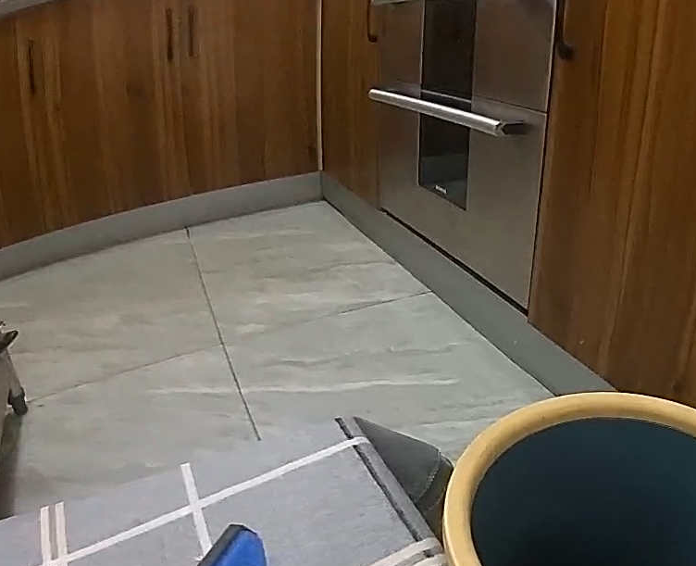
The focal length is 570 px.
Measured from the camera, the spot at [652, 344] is 0.600 metres away.
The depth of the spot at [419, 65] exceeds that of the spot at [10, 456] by 0.239 metres.
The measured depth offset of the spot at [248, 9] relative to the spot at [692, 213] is 0.979 metres.
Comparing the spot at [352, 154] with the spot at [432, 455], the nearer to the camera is the spot at [432, 455].
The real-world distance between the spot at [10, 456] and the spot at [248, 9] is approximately 1.265 metres.
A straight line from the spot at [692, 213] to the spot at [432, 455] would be 0.370 metres long.
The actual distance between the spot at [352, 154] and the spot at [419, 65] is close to 0.467 metres.
